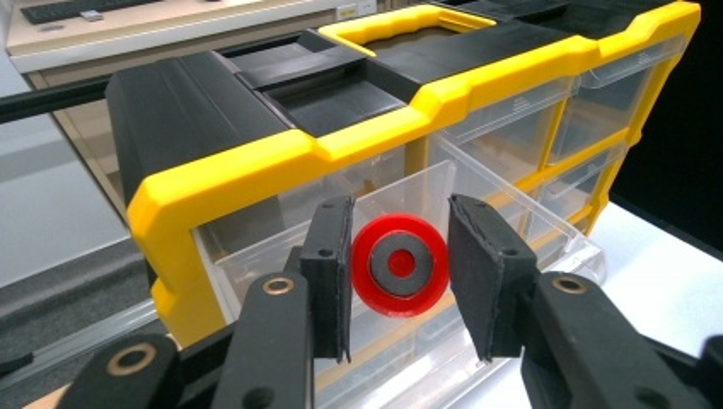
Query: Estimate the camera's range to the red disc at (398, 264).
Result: about 9.0 centimetres
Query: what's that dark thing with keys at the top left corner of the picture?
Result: a computer keyboard
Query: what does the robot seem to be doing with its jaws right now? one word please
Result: gripping
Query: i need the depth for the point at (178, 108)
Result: about 17.4 centimetres
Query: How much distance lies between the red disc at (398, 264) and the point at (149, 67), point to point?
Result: about 21.4 centimetres
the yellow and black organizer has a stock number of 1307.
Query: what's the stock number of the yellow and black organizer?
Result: 1307
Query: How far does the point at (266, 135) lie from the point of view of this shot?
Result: about 15.2 centimetres
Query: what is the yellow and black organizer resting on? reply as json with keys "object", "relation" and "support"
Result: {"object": "yellow and black organizer", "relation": "on", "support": "white table"}
